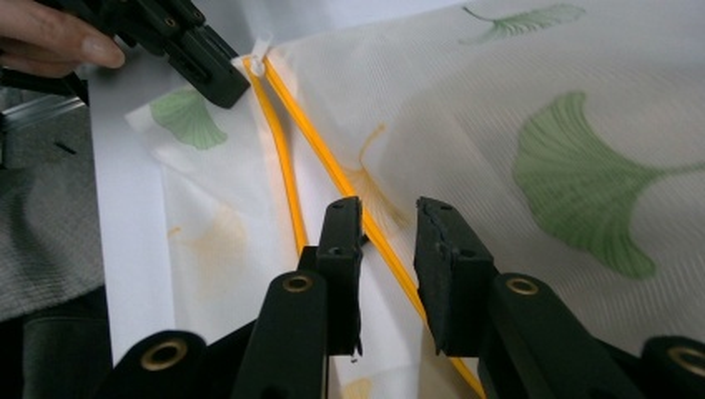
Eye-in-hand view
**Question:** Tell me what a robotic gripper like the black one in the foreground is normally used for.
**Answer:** A robotic gripper is normally used for grasping and moving objects.

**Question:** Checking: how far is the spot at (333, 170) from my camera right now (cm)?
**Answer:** The camera is 19.6 cm from the spot at (333, 170).

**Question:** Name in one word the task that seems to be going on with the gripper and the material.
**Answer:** Manipulation

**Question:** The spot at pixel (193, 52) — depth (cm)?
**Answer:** Looks like 19.9 cm.

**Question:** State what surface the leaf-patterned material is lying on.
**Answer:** The leaf-patterned material is lying on a white surface.

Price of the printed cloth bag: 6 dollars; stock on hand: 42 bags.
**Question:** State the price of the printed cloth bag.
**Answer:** The printed cloth bag costs 6 dollars.

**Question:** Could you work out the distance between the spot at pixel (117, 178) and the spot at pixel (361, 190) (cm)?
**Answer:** It comes to 16.0 cm.

